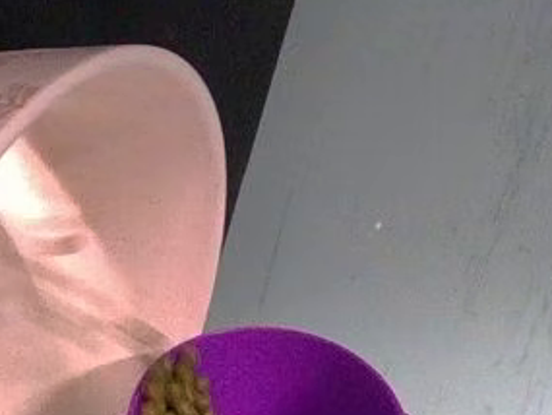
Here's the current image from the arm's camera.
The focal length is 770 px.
At what distance from the camera does point <328, 324> appear in metres?
0.744

Give me the depth of point <318, 251>. Use metres.
0.750

Depth check: is point <531, 320> in front of point <146, 74> from the camera's point of view? Reply YES or NO.
NO.

Which has the larger distance to the camera, point <142, 142> or point <246, 130>?
point <246, 130>

Tell me the distance between the camera and point <481, 262>. Use metres.
0.711

